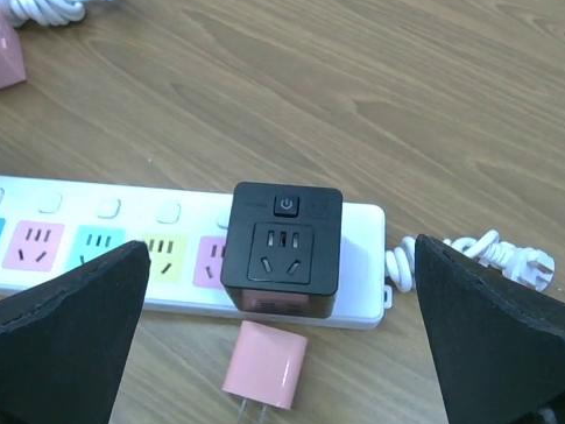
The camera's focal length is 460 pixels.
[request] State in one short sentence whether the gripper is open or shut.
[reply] The gripper is open.
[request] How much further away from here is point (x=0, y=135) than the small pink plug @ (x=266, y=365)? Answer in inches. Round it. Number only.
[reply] 4
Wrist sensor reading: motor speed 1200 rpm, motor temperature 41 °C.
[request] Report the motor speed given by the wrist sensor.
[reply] 1200 rpm
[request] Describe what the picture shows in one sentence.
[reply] A black cube adapter sits on a white power strip with colored sockets on a wooden surface, with a pink plug and a coiled white cord nearby and two dark gripper fingers at the sides.
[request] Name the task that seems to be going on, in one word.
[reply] Grasping
